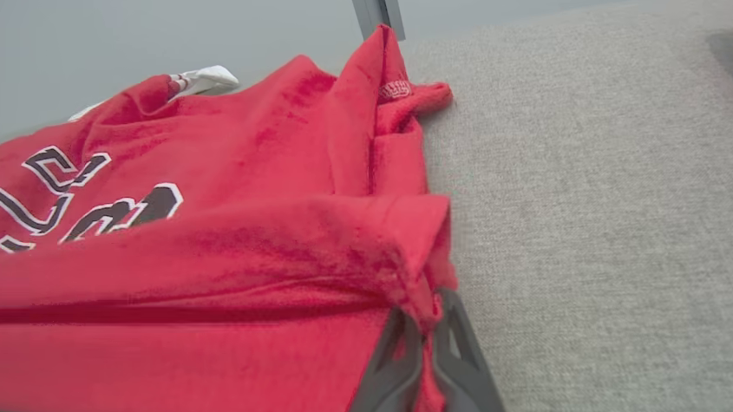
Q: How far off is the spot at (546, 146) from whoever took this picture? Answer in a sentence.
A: It's 18.5 cm away.
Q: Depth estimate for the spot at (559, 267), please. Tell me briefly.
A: 13.3 cm or so.
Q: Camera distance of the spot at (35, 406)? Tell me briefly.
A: Around 13.6 cm.
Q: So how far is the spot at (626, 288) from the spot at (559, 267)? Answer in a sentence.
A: It's about 2.1 cm.
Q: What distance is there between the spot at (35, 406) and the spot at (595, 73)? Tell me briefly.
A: Roughly 28.0 cm in a straight line.
